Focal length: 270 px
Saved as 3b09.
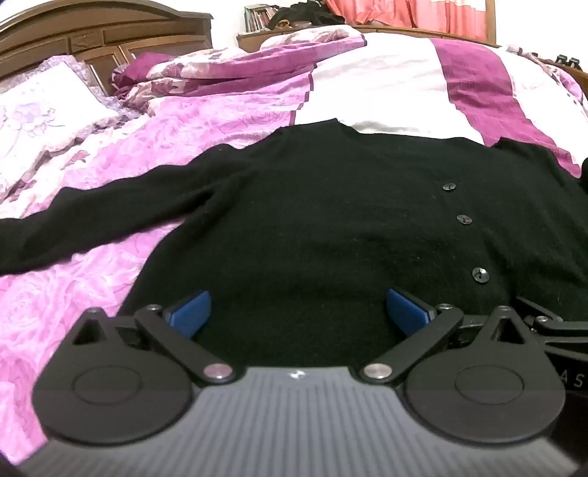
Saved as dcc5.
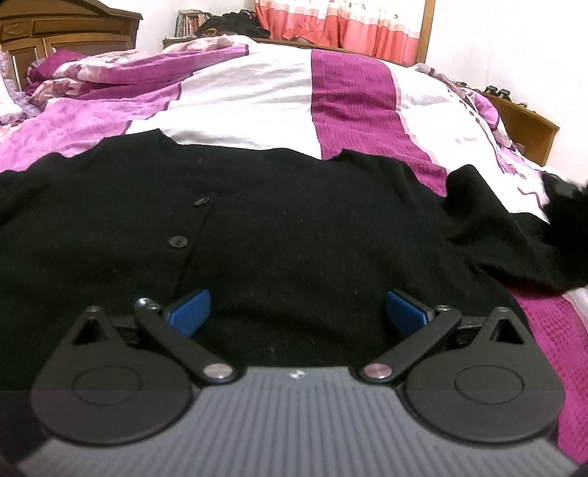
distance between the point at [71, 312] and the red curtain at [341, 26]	282.8 cm
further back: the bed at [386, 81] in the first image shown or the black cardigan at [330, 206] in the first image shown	the bed
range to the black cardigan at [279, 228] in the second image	19.2 cm
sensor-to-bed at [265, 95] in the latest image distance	51.1 cm
